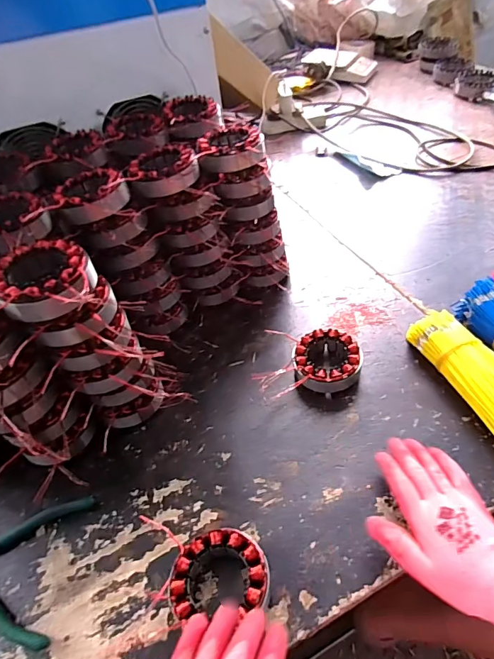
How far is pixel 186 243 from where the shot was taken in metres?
0.578

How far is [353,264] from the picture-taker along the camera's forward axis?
69.1cm

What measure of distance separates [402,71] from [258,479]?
136.5 cm

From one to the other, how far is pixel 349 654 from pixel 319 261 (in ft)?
2.436

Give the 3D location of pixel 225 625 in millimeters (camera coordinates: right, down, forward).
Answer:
(-14, 206, 280)

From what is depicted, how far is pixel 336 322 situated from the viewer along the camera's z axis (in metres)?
0.606

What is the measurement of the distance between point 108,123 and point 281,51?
1.130m

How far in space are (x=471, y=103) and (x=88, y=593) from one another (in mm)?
1353

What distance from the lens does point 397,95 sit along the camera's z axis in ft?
3.914

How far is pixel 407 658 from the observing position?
0.738 metres

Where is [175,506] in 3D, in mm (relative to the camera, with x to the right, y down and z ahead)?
(-76, 192, 445)

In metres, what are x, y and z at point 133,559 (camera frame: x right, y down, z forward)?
(-0.112, 0.229, 0.410)

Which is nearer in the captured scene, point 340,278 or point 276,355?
point 276,355

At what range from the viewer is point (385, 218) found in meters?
0.792

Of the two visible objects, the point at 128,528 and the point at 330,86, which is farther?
the point at 330,86

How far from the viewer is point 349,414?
1.638 ft

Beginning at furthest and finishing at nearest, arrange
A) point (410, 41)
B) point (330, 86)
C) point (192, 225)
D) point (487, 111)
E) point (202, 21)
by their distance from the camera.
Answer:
point (410, 41)
point (330, 86)
point (487, 111)
point (202, 21)
point (192, 225)

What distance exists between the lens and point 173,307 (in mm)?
618

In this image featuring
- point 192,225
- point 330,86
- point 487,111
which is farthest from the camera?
point 330,86

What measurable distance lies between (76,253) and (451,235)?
2.009ft

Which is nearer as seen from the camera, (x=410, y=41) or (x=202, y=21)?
(x=202, y=21)

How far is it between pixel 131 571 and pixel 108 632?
0.050m

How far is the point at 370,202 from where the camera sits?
2.749 ft
